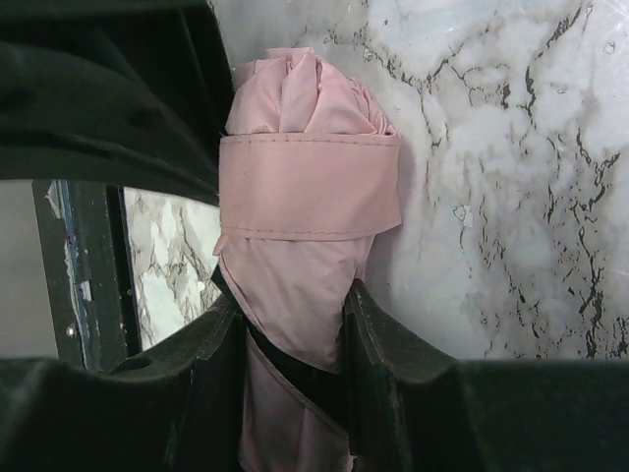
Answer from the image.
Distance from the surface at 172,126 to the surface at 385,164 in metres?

0.061

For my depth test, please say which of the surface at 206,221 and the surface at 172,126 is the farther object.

surface at 206,221

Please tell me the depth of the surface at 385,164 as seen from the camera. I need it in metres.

0.115

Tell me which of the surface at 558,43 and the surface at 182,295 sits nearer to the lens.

surface at 558,43

